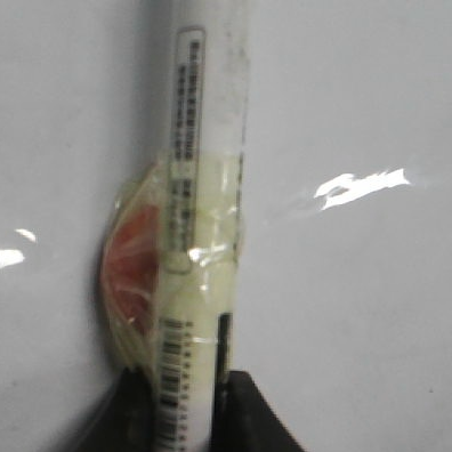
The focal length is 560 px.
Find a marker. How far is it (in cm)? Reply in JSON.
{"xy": [208, 71], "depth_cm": 9.0}
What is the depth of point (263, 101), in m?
0.123
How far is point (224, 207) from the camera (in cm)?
9.3
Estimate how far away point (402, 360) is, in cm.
14.5
